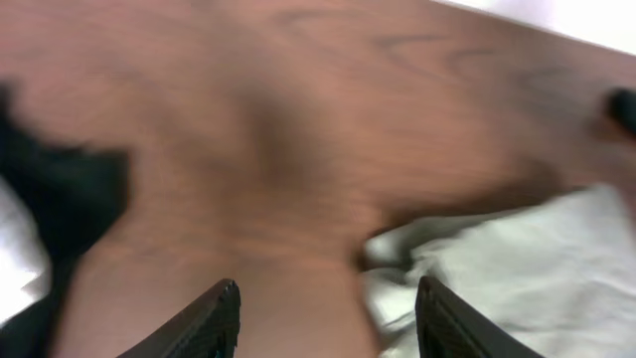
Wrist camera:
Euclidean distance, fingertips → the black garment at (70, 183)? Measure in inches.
7.8 in

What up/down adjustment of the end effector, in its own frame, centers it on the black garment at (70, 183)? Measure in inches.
0.8 in down

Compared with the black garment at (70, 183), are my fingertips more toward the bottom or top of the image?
bottom

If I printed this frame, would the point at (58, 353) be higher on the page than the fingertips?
no

